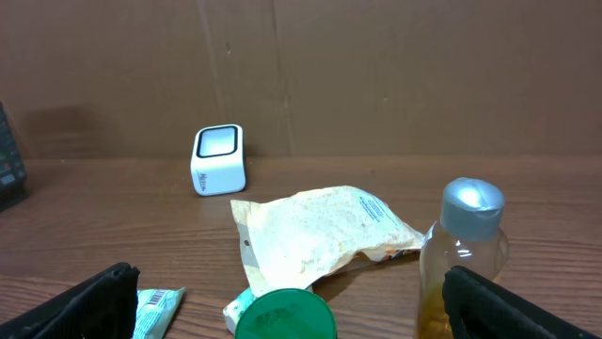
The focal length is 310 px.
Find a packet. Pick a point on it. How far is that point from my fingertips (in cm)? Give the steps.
Where the fingertips would meet: at (297, 280), depth ≈ 9.5 cm
Packet: at (331, 225), depth ≈ 34.9 cm
Forward = object depth - fingertip depth = 34.9 - 9.5 = 25.4 cm
Right of the fingertips ≈ 3.8 cm
Down from the fingertips ≈ 3.0 cm
Distance = √(forward² + right² + down²) = √(25.4² + 3.8² + 3.0²) = 25.9 cm
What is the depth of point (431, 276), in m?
0.185
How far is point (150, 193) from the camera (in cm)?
56.2
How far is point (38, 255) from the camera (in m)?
0.426
